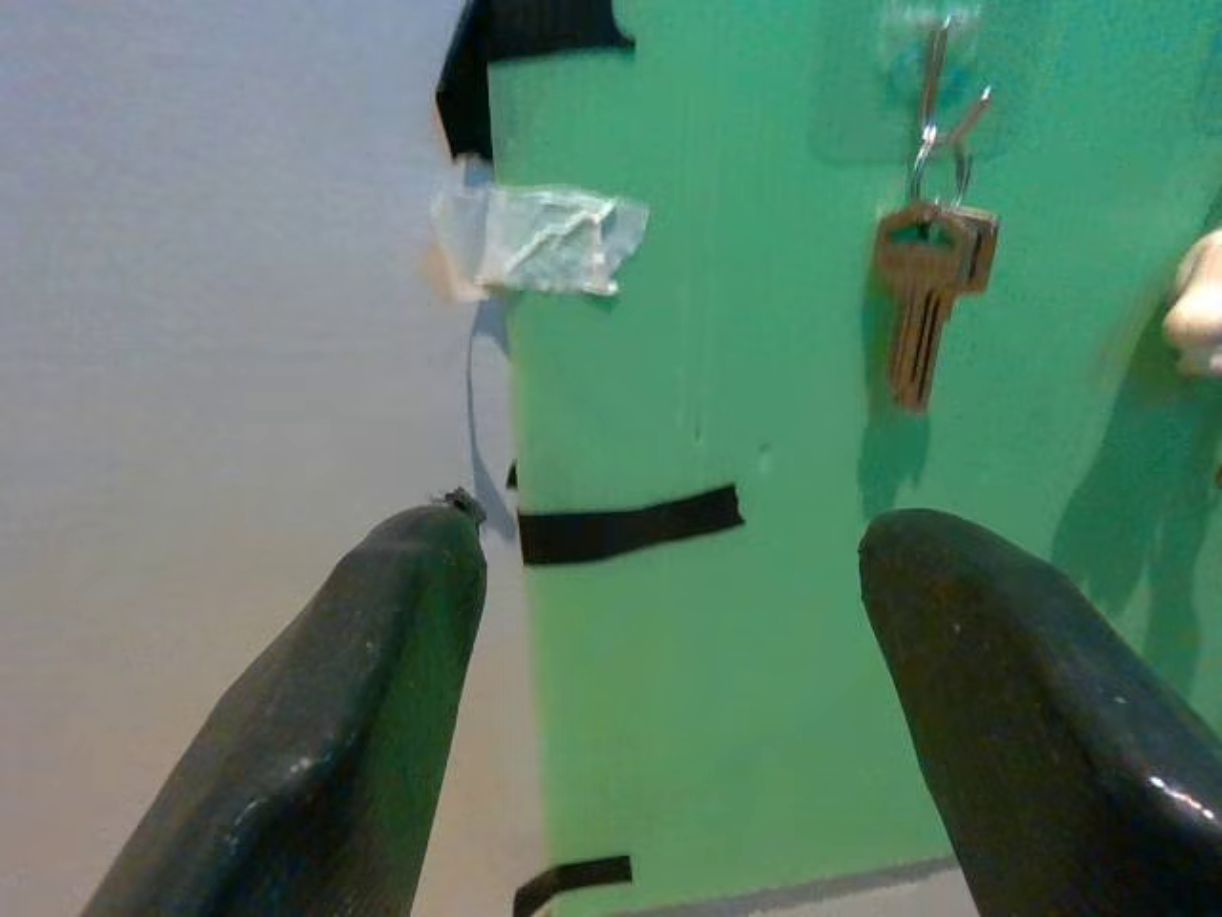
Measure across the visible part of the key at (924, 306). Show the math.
Actual span ≈ 5.2 cm
Edges: (920, 411), (929, 203)
Span in pixels = sqrt((929 - 920)^2 + (411 - 203)^2) = 208 px
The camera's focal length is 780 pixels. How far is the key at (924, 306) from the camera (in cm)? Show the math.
Depth = focal length * actual span / span in pixels = 780 * 5.2 / 208 = 19.5 cm
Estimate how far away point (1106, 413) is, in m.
0.228
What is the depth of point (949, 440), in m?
0.221
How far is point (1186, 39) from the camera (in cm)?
18.3
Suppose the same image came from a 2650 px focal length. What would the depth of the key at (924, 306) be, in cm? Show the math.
Depth = focal length * actual span / span in pixels = 2650 * 5.2 / 208 = 66.2 cm
